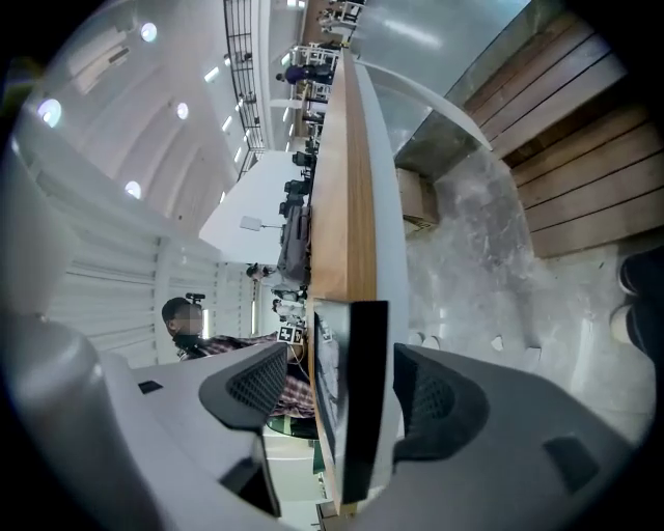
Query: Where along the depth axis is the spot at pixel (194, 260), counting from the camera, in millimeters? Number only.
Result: 2489
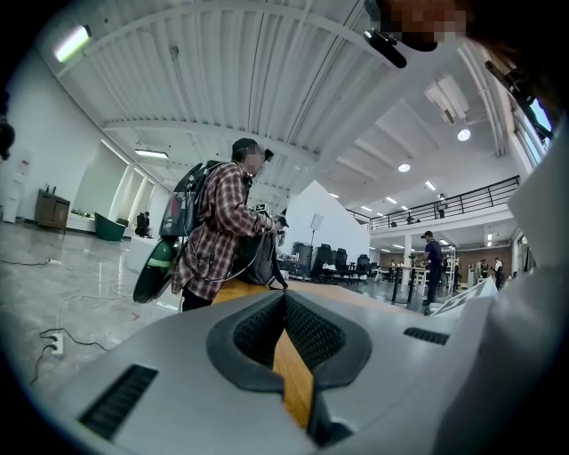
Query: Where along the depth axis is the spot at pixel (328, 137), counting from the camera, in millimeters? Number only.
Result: 2078
